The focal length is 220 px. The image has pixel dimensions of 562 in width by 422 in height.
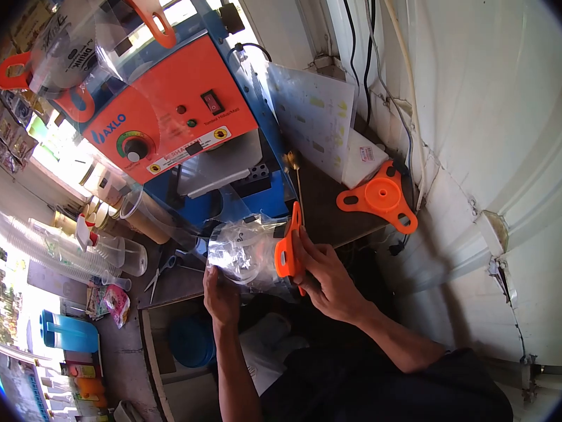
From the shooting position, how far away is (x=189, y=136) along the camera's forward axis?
229mm

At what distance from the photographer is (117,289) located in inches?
18.48

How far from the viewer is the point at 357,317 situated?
0.282 metres

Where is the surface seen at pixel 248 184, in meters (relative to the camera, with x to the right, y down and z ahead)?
(-0.075, -0.060, 0.492)

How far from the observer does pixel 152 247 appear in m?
0.524

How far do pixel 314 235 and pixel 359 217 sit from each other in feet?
0.308

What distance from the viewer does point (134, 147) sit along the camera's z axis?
0.699ft

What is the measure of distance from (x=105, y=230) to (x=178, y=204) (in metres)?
0.391

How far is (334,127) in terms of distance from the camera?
0.340 m

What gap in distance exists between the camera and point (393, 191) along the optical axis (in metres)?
0.374

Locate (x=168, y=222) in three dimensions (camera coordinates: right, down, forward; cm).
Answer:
(-28.3, 2.9, 49.1)

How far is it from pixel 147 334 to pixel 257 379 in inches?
12.49

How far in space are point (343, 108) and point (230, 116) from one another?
0.179m

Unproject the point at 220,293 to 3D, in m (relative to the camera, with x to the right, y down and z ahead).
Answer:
(-0.099, 0.135, 0.330)

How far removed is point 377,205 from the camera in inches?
14.83

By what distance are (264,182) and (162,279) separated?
0.343 metres

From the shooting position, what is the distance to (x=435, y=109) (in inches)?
8.50

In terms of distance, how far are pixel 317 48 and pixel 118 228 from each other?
76.7cm
